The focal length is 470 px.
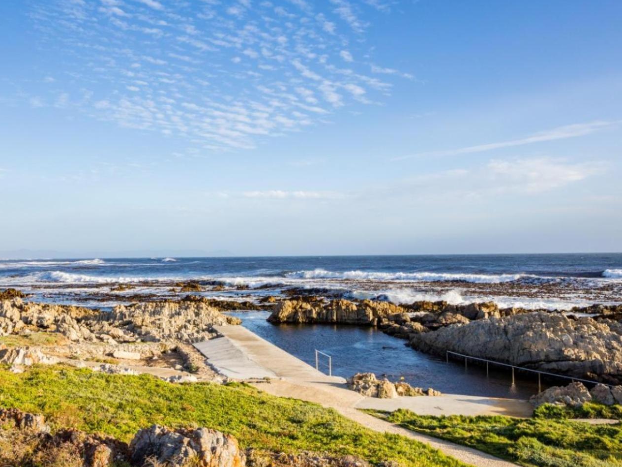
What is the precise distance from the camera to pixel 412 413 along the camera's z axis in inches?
617

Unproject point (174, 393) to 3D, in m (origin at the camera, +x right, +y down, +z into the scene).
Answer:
(-4.15, 4.88, 14.04)

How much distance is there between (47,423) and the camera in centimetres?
847

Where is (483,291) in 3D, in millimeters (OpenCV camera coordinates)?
(22411, 7659, 62638)

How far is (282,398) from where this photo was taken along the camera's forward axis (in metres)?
15.8

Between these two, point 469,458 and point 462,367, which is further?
point 462,367

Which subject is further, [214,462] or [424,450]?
[424,450]

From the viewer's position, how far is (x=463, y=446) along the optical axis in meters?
12.1

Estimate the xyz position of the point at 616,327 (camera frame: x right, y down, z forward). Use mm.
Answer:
(17124, 5372, 27168)

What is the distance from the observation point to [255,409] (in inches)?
516

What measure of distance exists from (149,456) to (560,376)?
2233 cm

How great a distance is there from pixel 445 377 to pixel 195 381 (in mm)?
13718

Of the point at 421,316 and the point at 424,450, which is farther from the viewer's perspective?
the point at 421,316

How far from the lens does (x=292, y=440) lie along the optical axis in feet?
33.9

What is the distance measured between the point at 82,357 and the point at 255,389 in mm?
9651

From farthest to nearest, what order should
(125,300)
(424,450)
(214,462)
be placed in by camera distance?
(125,300)
(424,450)
(214,462)

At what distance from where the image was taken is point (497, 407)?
1764cm

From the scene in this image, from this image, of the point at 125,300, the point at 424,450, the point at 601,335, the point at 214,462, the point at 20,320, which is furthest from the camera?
the point at 125,300

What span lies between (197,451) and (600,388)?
1670 cm

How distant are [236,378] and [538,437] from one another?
12.0 meters

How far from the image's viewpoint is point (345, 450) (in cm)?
987

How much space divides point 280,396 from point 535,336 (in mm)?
16429

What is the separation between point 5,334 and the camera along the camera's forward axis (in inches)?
997
